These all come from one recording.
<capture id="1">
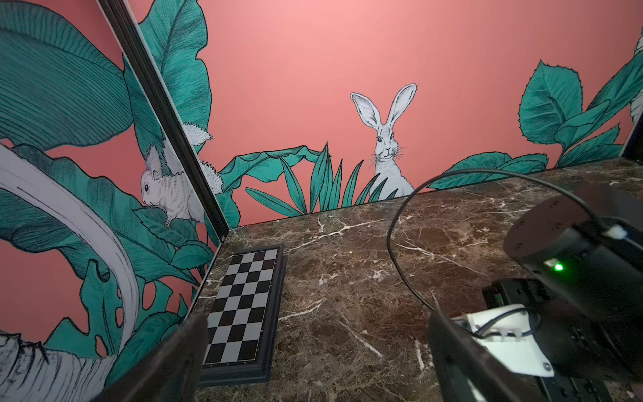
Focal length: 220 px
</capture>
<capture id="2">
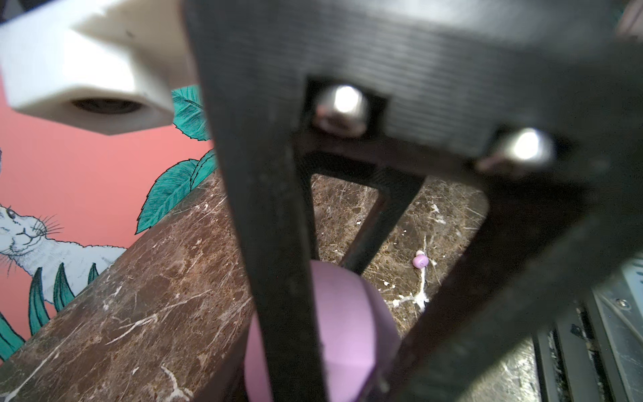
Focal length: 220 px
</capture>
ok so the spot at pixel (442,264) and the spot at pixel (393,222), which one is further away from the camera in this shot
the spot at pixel (442,264)
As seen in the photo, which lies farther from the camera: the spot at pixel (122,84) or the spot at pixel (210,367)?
the spot at pixel (210,367)
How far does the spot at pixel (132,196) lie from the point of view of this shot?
0.541 m
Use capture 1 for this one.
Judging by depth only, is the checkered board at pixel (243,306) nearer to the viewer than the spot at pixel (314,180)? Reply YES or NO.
YES
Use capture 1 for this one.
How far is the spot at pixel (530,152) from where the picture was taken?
0.641 m
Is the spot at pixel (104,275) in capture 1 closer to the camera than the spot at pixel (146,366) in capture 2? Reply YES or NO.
NO
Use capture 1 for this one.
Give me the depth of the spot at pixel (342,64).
0.539 m
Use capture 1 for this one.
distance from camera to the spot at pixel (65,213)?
0.329 m
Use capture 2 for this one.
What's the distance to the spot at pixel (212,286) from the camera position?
0.387 m
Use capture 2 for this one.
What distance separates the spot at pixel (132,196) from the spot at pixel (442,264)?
0.665 m
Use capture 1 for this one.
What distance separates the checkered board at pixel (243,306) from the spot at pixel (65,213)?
0.300 m
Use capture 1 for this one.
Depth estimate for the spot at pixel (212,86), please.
0.558 m
